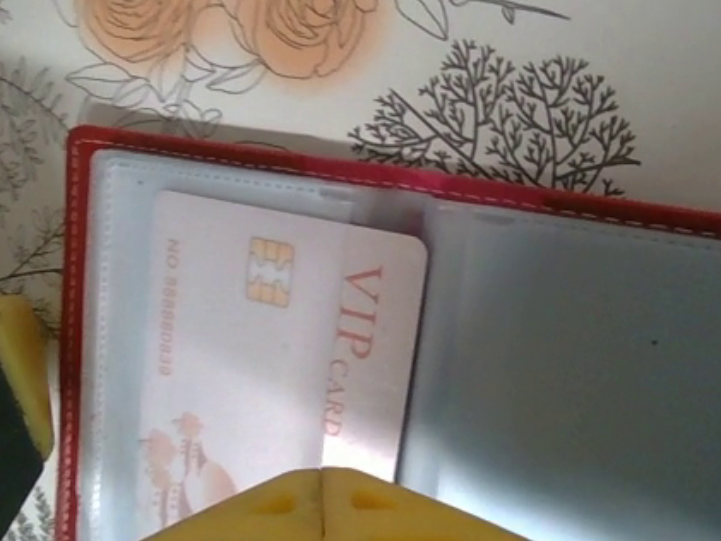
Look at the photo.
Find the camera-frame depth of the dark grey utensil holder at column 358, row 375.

I don't see the dark grey utensil holder anywhere in the frame.

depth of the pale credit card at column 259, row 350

Roughly 12.9 cm.

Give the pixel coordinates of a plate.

The camera can't see the plate from here.

